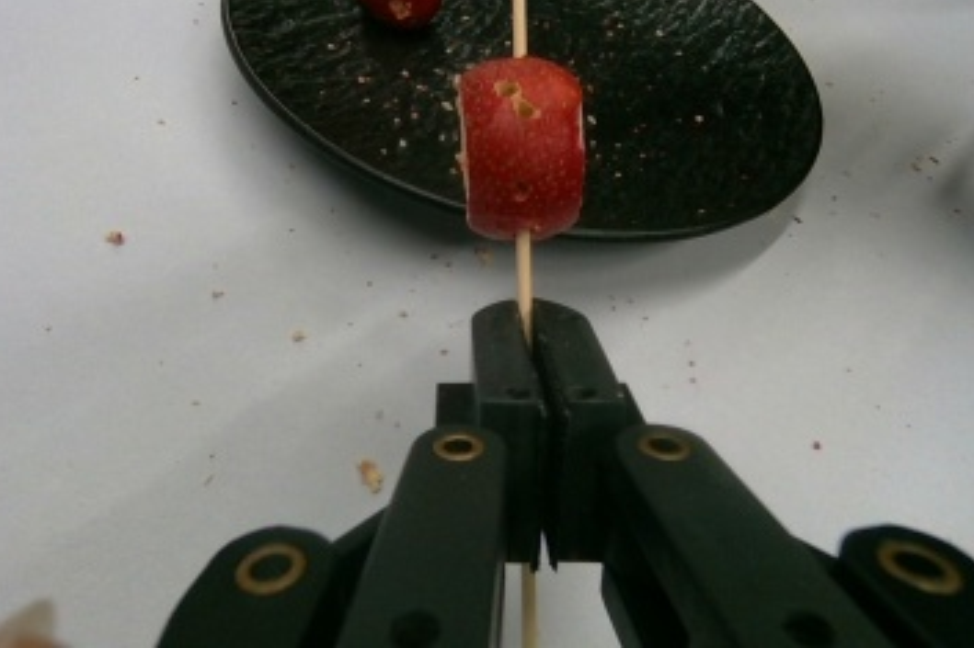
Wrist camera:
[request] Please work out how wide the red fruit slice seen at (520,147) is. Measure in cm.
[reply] roughly 1.9 cm
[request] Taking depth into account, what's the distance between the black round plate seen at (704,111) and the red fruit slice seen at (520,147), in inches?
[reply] roughly 6.0 in
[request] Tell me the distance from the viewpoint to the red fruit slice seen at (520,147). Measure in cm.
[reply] roughly 9.1 cm
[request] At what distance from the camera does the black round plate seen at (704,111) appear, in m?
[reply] roughly 0.213 m
